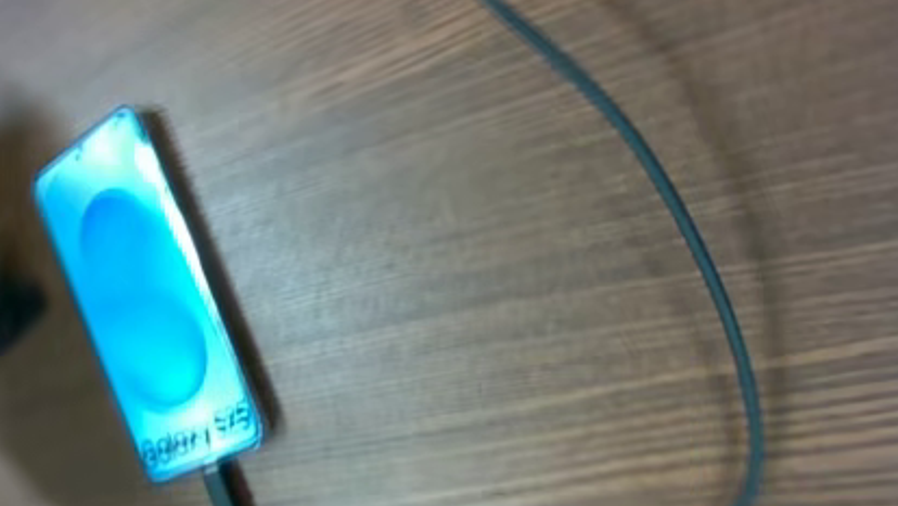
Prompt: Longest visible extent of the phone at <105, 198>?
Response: Roughly 14.3 cm.

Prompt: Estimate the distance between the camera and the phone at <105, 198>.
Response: Roughly 28.8 cm.

